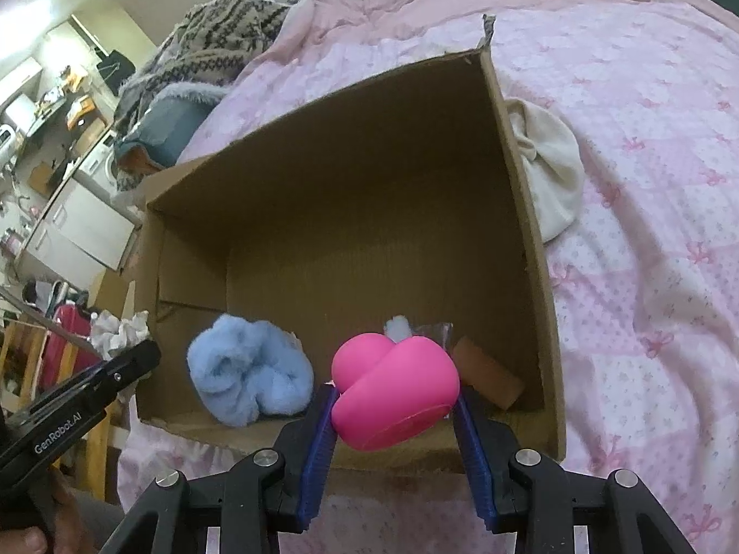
Q1. If the image centre were the origin and the x-axis pointed left, would the fluffy blue cloth at (x=250, y=368)'s x value be positive or negative?
A1. Positive.

Q2. In photo terms, if a rope tied to the cream cloth at (x=550, y=171) is pulled leftwards, does the cream cloth at (x=550, y=171) move toward the centre or away from the centre?
A2. Toward the centre.

Q3. Suppose a depth sensor's output is colored so far things are bright and near things are dark. Which of the pink rubber duck or the small brown block at (x=485, y=374) shows up brighter?
A3. The small brown block.

Q4. Would the cream cloth at (x=550, y=171) have to move leftward in the picture to reach its centre?
A4. Yes.

